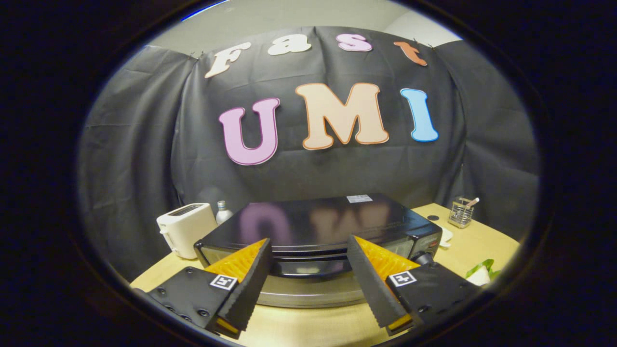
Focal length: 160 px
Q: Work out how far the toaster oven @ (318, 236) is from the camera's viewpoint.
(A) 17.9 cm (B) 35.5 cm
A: A
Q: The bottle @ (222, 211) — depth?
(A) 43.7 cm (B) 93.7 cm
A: A
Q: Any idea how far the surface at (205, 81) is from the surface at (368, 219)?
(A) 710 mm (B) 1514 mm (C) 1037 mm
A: C
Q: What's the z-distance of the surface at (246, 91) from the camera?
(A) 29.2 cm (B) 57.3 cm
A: B
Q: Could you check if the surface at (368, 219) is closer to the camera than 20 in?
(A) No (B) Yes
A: B
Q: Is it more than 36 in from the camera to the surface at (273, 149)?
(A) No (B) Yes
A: A
